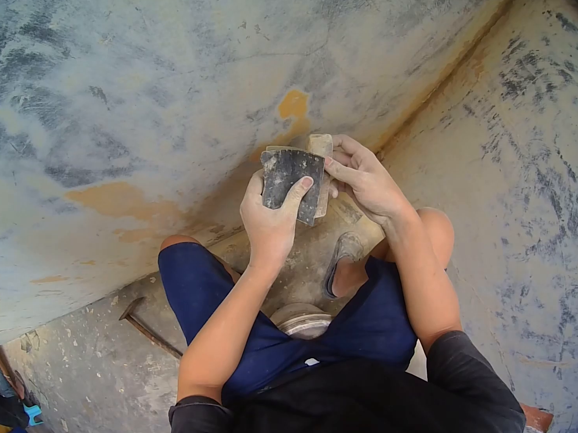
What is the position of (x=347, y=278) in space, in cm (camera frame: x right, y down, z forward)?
(18.4, 19.3, 72.4)

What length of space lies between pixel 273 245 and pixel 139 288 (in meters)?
0.866

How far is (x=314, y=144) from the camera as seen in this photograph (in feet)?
1.029

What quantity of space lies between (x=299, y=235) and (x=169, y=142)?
2.435ft

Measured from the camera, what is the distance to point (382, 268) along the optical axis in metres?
0.445

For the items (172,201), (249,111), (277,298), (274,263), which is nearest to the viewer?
(249,111)

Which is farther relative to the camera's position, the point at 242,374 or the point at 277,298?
the point at 277,298

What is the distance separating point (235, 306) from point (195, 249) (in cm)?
13.8

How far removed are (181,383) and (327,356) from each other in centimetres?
27.3

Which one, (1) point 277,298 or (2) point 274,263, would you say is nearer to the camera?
(2) point 274,263

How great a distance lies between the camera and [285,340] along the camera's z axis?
45.8cm

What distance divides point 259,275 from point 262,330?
0.646ft

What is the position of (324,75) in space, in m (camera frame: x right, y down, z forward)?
(0.040, -0.156, 0.233)

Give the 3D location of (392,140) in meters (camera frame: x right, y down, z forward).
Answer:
(0.297, -0.217, 0.621)

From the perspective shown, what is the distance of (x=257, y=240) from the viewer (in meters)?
0.310

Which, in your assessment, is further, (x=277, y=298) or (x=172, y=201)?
(x=277, y=298)

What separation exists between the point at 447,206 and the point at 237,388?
62.9cm

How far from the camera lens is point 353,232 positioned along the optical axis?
92.7 cm

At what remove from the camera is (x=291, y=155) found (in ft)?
1.068

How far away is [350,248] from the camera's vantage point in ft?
2.849

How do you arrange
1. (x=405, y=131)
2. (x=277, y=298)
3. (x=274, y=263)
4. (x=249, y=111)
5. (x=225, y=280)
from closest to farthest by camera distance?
(x=249, y=111)
(x=274, y=263)
(x=225, y=280)
(x=405, y=131)
(x=277, y=298)

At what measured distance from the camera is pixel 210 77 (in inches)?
6.56

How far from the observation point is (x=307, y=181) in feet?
1.079
